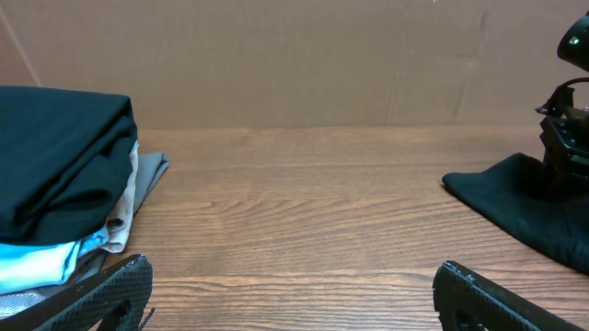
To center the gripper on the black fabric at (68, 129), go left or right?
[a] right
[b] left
[b]
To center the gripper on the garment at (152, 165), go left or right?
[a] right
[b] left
[b]
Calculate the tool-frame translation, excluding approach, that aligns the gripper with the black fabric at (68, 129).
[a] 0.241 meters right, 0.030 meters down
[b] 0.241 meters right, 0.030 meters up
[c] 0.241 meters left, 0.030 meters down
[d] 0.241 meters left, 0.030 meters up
[c]
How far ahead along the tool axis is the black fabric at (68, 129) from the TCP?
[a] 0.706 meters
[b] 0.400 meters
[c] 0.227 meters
[c]
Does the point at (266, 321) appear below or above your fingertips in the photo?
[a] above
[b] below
[b]
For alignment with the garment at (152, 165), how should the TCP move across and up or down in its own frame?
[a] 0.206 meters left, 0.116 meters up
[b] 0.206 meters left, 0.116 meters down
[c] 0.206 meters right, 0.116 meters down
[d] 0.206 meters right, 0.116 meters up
[b]
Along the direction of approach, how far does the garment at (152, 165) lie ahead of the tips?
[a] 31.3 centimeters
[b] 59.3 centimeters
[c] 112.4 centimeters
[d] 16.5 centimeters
[a]
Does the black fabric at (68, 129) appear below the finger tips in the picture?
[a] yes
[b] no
[b]
